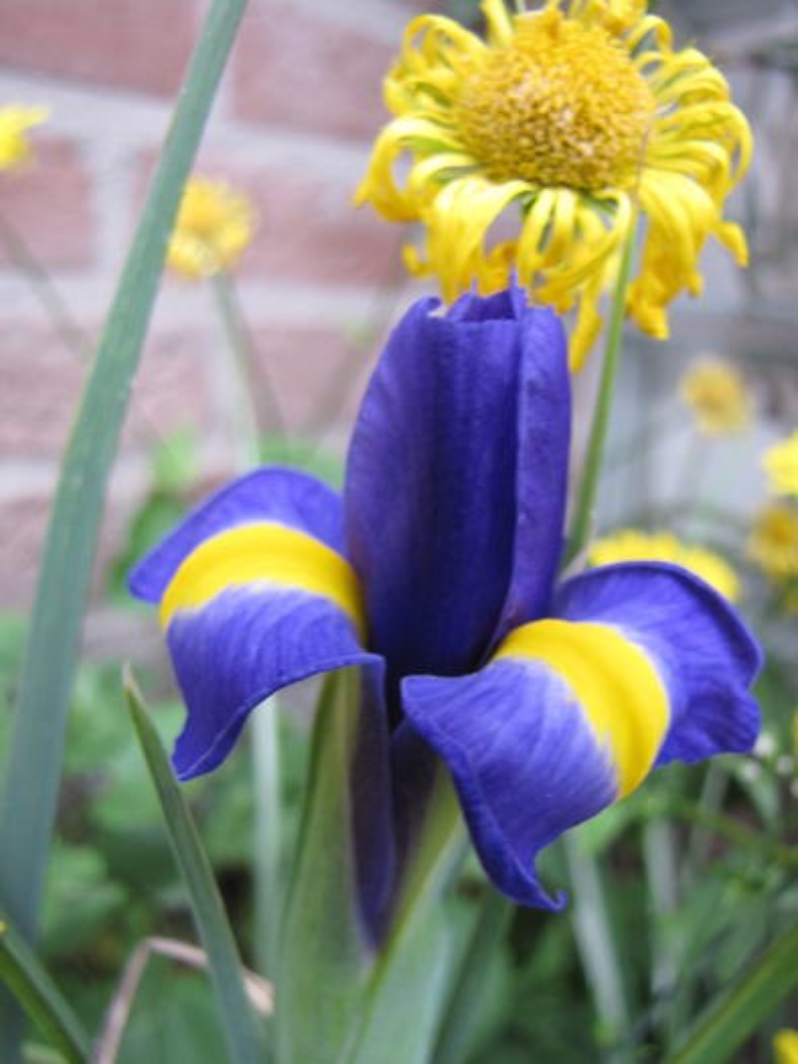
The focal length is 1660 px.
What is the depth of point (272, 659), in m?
0.226
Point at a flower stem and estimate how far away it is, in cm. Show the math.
Pixel: (602, 408)
Endpoints: (570, 562), (634, 205)
Span in pixels = sqrt((634 - 570)^2 + (562 - 205)^2) = 363 px
True span: about 5.5 cm
Depth = focal length * true span / span in pixels = 1660 * 5.5 / 363 = 25.2 cm
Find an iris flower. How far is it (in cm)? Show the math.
Pixel: (454, 604)
Endpoints: (248, 477), (703, 756)
Span in pixels = sqrt((703 - 248)^2 + (756 - 477)^2) = 534 px
True span: about 7.7 cm
Depth = focal length * true span / span in pixels = 1660 * 7.7 / 534 = 23.9 cm
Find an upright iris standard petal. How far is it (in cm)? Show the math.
Pixel: (458, 481)
Endpoints: (426, 671), (491, 298)
Span in pixels = sqrt((491 - 426)^2 + (671 - 298)^2) = 379 px
True span: about 5.5 cm
Depth = focal length * true span / span in pixels = 1660 * 5.5 / 379 = 24.1 cm
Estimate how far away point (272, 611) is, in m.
0.236
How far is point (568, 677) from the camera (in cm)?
22.7
